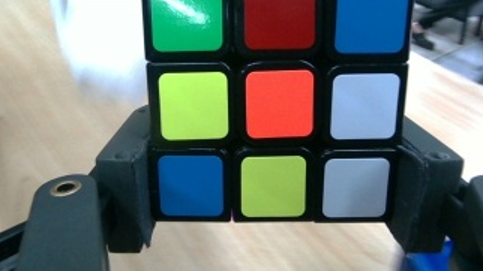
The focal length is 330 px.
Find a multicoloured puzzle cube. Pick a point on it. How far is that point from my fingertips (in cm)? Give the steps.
Where the fingertips would meet: at (261, 123), depth ~ 11.2 cm
Multicoloured puzzle cube: at (278, 42), depth ~ 6.9 cm
Forward = object depth - fingertip depth = 6.9 - 11.2 = -4.3 cm
Right of the fingertips ~ 0.0 cm
Down from the fingertips ~ -2.0 cm
Straight-line distance = sqrt(forward**2 + right**2 + down**2) = sqrt((-4.3)**2 + 0.0**2 + (-2.0)**2) = 4.7 cm
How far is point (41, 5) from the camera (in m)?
0.353
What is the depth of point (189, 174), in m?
0.075
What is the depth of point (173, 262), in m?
0.153
